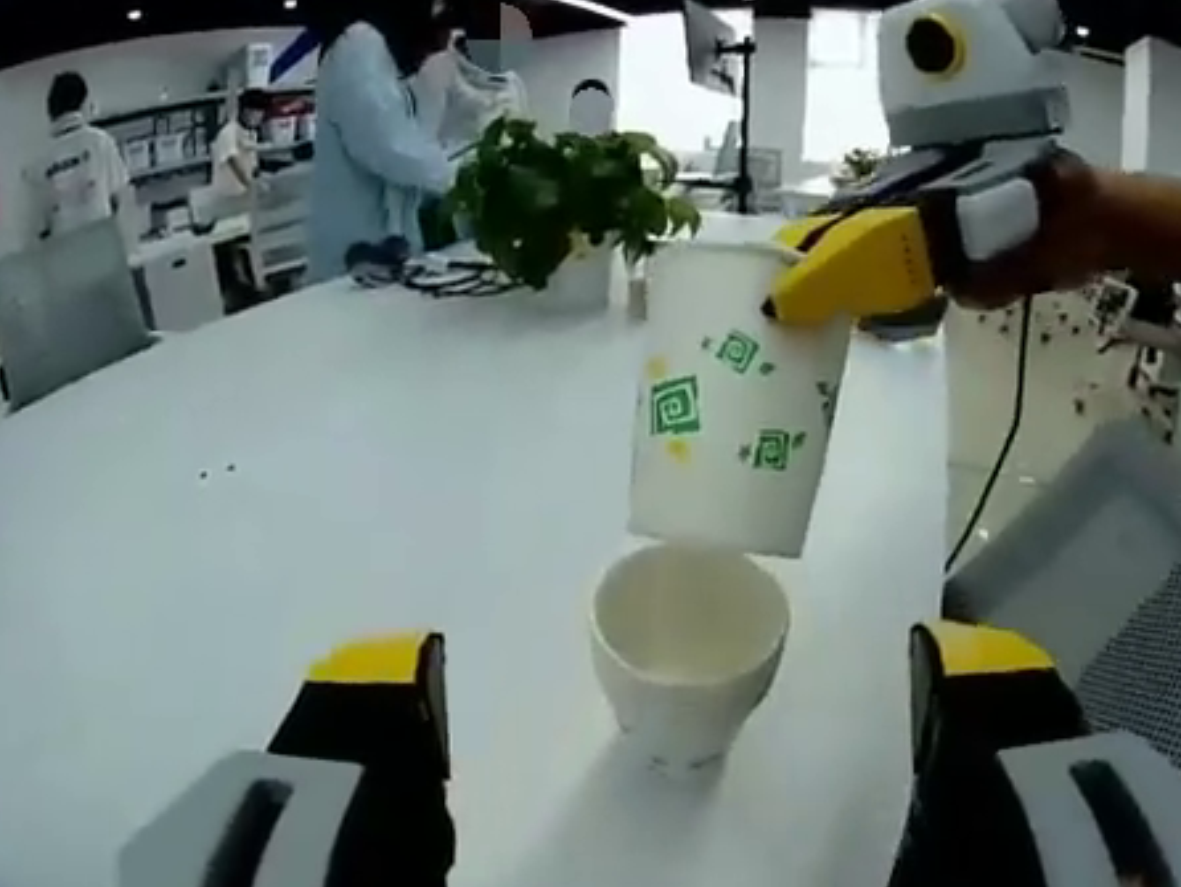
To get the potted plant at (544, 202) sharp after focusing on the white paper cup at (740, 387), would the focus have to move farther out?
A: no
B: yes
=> B
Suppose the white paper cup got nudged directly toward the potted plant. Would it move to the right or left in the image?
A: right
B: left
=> B
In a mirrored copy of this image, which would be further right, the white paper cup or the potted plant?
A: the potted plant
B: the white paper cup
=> A
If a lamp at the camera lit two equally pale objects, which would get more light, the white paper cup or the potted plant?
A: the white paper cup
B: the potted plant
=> A
